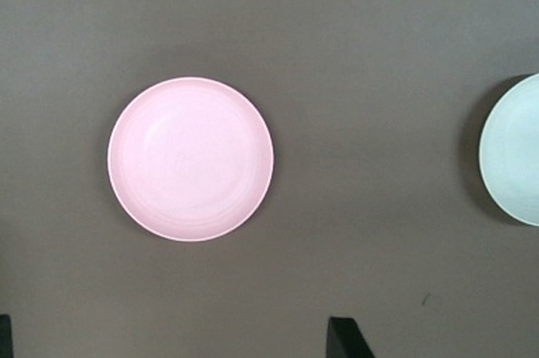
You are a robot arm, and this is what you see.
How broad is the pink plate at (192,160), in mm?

~199 mm

